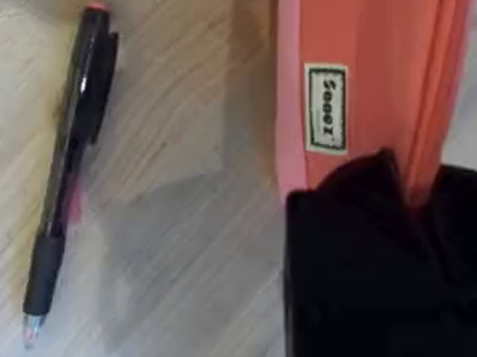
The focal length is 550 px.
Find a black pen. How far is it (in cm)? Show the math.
Pixel: (72, 168)
Edges: (39, 328), (104, 6)
Size in pixels = √((104 − 39)² + (328 − 6)²) = 328 px
Physical size ≈ 13.7 cm
Distance from the camera = focal length × physical size ÷ size in pixels = 550 × 13.7 ÷ 328 = 23.0 cm
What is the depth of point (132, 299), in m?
0.248
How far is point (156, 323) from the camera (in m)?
0.254
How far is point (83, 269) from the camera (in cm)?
23.8
